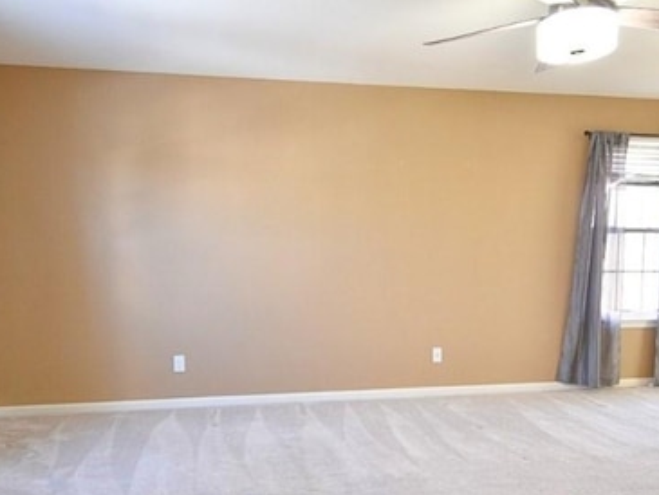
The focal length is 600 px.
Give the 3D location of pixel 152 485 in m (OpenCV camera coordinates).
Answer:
(-0.93, 1.25, 3.12)

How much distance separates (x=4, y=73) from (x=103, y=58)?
0.78 metres

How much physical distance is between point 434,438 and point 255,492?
1.34 metres

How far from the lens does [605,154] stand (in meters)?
5.07

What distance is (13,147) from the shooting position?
4.40 metres

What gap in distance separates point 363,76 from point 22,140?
2.50 m

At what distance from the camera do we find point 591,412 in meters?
4.36

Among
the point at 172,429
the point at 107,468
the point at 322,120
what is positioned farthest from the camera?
the point at 322,120

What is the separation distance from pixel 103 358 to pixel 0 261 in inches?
39.1

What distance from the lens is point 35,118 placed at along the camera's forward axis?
4421mm

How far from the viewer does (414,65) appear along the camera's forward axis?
4306 mm

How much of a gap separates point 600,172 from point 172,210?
3.50 meters

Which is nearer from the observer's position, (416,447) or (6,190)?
(416,447)

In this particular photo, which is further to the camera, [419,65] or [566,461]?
[419,65]

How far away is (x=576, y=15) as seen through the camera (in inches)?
96.1

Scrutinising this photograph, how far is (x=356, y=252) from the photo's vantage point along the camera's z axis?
4819 millimetres

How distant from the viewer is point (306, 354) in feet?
15.6

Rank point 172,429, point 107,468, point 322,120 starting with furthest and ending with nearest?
1. point 322,120
2. point 172,429
3. point 107,468

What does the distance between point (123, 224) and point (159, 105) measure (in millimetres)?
917

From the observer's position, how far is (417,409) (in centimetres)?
450

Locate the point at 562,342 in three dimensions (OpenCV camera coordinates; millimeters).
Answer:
(2016, 826, 5073)

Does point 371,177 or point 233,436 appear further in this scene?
point 371,177

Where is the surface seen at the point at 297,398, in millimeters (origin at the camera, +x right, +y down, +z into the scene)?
(-253, 1203, 4708)
